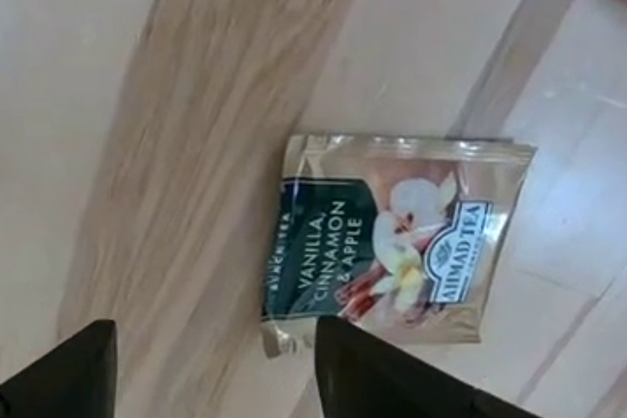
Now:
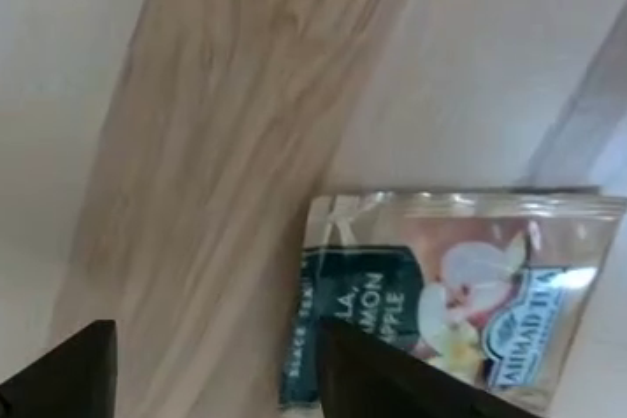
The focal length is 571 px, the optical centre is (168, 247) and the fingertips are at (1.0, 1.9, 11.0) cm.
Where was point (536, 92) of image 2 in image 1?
[461, 58]
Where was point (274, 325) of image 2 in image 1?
[259, 244]
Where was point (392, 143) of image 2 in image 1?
[352, 94]
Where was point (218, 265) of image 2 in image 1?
[215, 190]
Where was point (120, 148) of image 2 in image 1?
[140, 92]
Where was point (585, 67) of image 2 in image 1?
[498, 40]
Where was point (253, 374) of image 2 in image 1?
[241, 287]
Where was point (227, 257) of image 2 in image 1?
[222, 184]
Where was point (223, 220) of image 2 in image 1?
[220, 152]
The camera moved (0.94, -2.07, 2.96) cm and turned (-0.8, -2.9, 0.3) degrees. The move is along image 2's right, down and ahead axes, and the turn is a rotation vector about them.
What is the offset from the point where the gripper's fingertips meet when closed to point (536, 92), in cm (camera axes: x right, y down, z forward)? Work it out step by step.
Match in image 1: (461, 58)
Lens distortion: small
With the camera's turn undone = (461, 58) rotated by (0.8, 2.9, -0.3) degrees = (499, 42)
Shift in y = 42 - 92 = -50 px
Pixels from centre = 42 - 247 = -205 px
Depth = (focal length * move down - pixels from centre * move ahead) / shift = (571 * (-2.07) - (-205) * 2.96) / (-50) = (-1181.97 - (-606.8)) / (-50) = -575.17 / (-50) = 11.5 cm
Right of the camera = (x - centre x) * depth / focal length = (536 - 168) * 11.5 / 571 = 7.4 cm
Down from the camera = (y - centre y) * depth / focal length = (92 - 247) * 11.5 / 571 = -3.1 cm
From the fingertips = (right, down, depth) - fingertips = (7.4, -3.1, 11.5) - (1.0, 1.9, 11.0) = (6.4, -5.0, 0.5) cm
Between the fingers? no
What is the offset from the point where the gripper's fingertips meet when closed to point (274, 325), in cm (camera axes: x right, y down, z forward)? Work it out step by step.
Match in image 1: (259, 244)
Lens distortion: small
With the camera's turn undone = (259, 244) rotated by (0.8, 2.9, -0.3) degrees = (289, 235)
Shift in y = 235 - 325 = -90 px
Pixels from centre = 235 - 247 = -12 px
Depth = (focal length * move down - pixels from centre * move ahead) / shift = (571 * (-2.07) - (-12) * 2.96) / (-90) = (-1181.97 - (-35.52)) / (-90) = -1146.45 / (-90) = 12.7 cm
Right of the camera = (x - centre x) * depth / focal length = (274 - 168) * 12.7 / 571 = 2.4 cm
Down from the camera = (y - centre y) * depth / focal length = (325 - 247) * 12.7 / 571 = 1.7 cm
From the fingertips = (right, down, depth) - fingertips = (2.4, 1.7, 12.7) - (1.0, 1.9, 11.0) = (1.4, -0.2, 1.7) cm
Between the fingers? no
